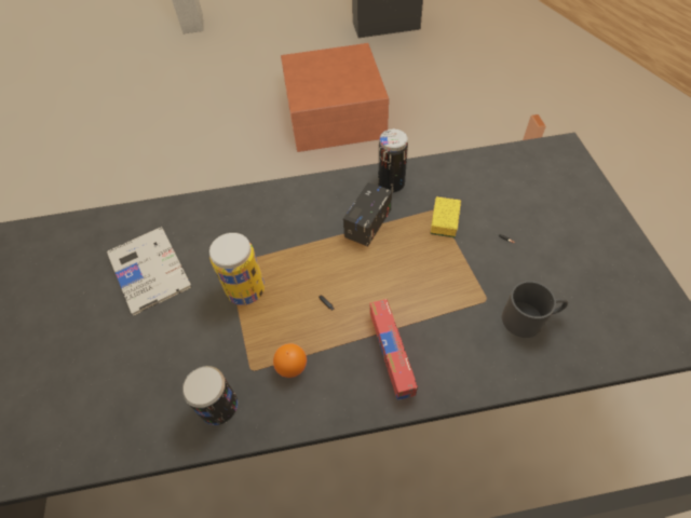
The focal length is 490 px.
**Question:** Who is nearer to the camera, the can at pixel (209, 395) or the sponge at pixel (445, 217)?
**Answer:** can

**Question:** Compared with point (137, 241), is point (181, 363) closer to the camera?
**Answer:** Yes.

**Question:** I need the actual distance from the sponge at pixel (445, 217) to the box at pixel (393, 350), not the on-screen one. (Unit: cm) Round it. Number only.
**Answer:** 36

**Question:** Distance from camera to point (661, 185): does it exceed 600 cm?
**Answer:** No.

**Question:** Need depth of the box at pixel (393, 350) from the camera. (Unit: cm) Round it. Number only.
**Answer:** 93

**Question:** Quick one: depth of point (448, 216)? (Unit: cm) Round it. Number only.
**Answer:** 112

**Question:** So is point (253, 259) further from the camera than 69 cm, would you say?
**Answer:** Yes.

